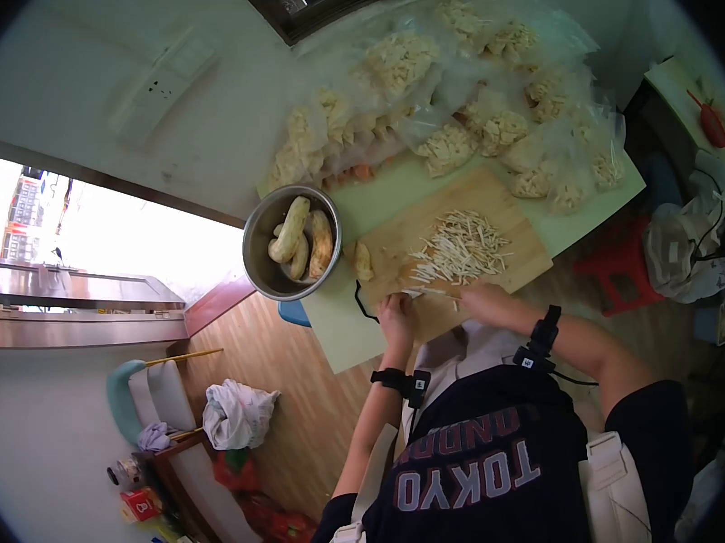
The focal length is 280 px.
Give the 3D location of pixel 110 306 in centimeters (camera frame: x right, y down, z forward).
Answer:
(-201.4, 27.1, 153.7)

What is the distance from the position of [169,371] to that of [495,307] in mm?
1661

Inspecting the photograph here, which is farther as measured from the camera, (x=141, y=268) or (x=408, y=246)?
(x=141, y=268)

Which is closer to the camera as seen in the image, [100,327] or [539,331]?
[539,331]

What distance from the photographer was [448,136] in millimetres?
542

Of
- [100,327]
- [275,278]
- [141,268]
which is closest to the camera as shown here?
[275,278]

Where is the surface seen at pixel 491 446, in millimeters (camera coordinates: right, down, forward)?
(127, 169, 211)

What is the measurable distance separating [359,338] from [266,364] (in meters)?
1.082

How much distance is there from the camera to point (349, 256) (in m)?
0.630

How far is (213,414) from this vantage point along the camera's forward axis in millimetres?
1262

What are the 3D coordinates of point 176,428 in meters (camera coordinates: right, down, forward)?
(-1.142, 0.971, 1.239)

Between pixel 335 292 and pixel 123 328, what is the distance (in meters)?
1.915

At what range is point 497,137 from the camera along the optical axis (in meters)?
0.501

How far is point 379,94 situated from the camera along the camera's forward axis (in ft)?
1.543

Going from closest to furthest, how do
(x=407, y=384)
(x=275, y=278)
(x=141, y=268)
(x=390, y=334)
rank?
(x=407, y=384)
(x=390, y=334)
(x=275, y=278)
(x=141, y=268)

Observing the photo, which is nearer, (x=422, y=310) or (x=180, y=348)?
(x=422, y=310)

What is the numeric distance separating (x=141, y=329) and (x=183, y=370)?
0.461 meters

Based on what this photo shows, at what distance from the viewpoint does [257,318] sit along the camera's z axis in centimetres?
153.7

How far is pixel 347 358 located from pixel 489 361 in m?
0.325

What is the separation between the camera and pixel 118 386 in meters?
1.026

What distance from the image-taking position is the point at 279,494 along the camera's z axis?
4.520ft

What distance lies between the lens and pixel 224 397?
1.244 m

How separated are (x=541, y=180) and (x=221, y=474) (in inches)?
91.86
